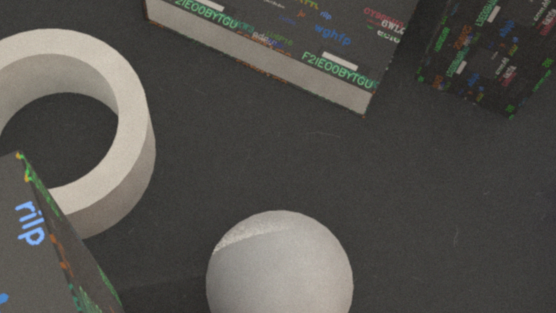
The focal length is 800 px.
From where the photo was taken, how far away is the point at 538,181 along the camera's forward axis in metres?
0.46

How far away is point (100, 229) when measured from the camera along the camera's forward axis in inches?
16.99

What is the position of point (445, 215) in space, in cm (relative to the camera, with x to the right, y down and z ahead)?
(9.4, 3.3, 45.2)

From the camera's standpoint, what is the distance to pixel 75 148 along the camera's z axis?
45.3cm

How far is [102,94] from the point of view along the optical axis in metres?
0.45

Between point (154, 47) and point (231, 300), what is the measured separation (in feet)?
0.59

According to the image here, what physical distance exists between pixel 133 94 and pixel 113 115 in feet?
0.17

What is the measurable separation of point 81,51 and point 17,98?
0.06m

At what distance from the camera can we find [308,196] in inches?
17.77

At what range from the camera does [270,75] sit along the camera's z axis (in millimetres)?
475

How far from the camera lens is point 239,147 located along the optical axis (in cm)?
45.9

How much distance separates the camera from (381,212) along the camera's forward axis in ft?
1.48

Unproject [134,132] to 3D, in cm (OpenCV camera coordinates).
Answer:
(-7.4, -1.2, 40.7)

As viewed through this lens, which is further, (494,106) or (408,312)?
(494,106)

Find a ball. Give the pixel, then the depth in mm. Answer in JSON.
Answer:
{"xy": [279, 284], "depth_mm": 360}

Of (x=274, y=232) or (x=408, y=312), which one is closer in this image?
(x=274, y=232)

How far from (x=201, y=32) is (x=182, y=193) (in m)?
0.10
